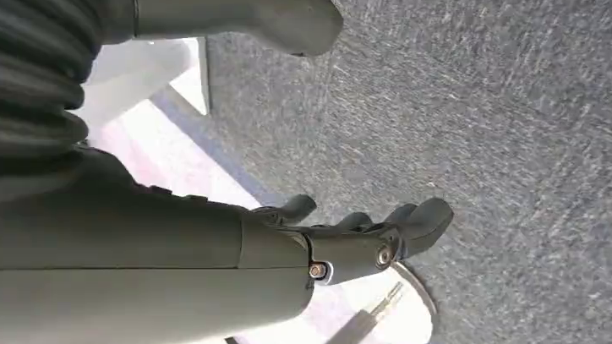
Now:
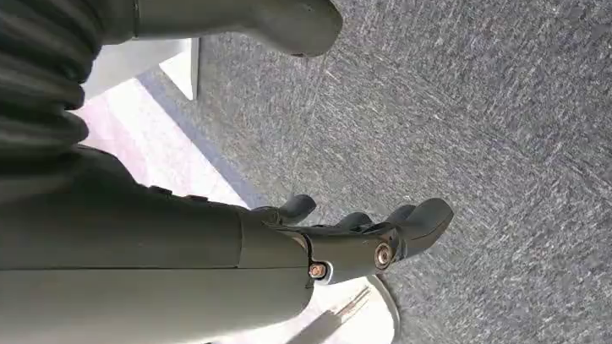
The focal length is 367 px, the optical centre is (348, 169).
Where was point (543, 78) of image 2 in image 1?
[561, 38]
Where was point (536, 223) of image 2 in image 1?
[571, 194]
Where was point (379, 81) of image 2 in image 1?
[389, 68]
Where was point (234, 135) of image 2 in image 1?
[250, 144]
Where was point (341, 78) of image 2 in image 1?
[350, 70]
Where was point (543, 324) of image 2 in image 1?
[590, 301]
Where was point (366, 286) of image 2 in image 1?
[398, 282]
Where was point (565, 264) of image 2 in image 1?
[608, 233]
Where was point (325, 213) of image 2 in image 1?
[348, 210]
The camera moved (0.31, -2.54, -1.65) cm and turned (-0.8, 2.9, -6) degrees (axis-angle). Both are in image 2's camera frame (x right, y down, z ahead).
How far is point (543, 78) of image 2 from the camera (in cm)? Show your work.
Same point in image 1: (561, 38)
Lens distortion: small
With the camera's turn undone = (561, 38) rotated by (0.8, -2.9, 6) degrees = (550, 58)
Parallax in y = 58 - 78 = -20 px
Pixels from centre = 58 - 169 = -111 px
Depth = (focal length × move down - pixels from centre × move ahead) / parallax = (367 × (-2.54) - (-111) × (-1.65)) / (-20) = (-932.18 - 183.15) / (-20) = -1115.33 / (-20) = 55.8 cm
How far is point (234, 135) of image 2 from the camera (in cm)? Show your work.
Same point in image 1: (250, 144)
Lens distortion: small
With the camera's turn undone = (250, 144) rotated by (0.8, -2.9, 6) degrees = (233, 127)
Parallax in y = 127 - 135 = -8 px, too small to triangulate
Depth ≈ 120.9 cm
